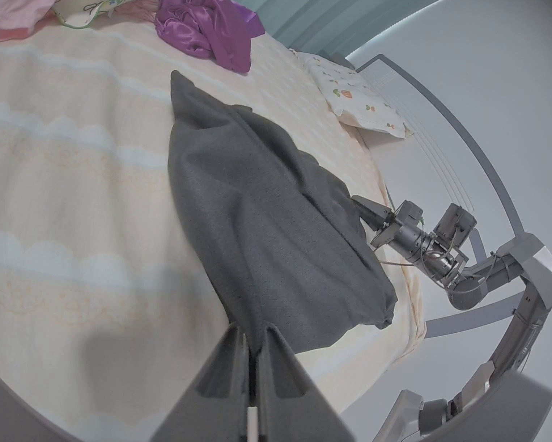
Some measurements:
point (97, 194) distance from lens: 73 mm
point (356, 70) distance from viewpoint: 1017 mm
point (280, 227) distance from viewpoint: 134 mm
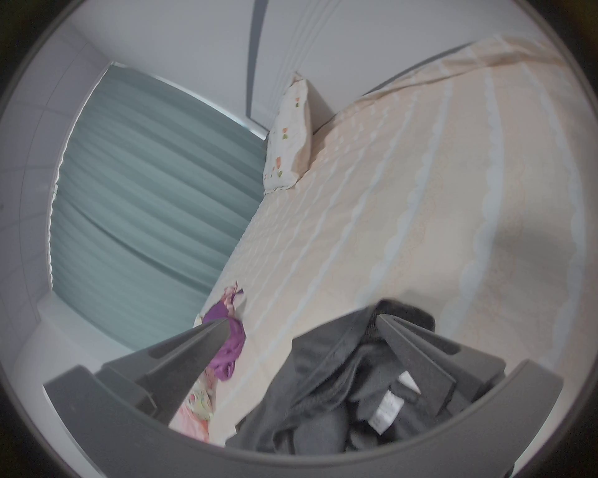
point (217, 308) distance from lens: 349 mm
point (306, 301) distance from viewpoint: 213 mm
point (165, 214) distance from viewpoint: 1208 mm
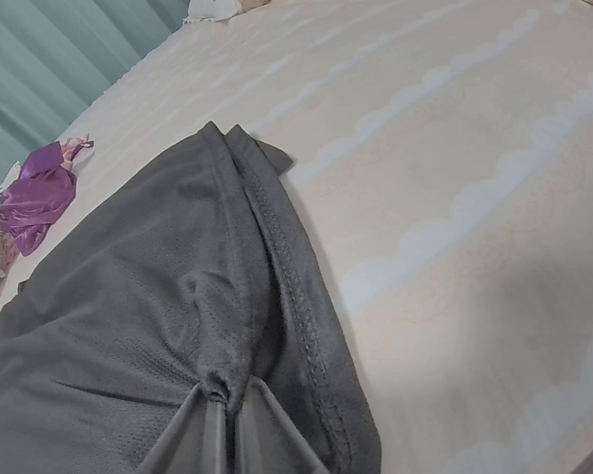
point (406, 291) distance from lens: 103 mm
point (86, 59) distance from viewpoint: 967 mm
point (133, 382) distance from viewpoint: 99 mm
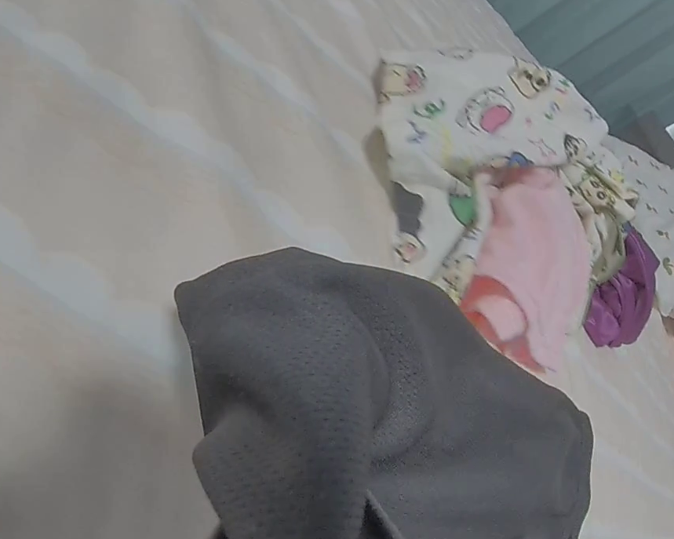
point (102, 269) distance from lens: 116 mm
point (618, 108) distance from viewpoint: 1430 mm
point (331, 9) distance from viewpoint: 289 mm
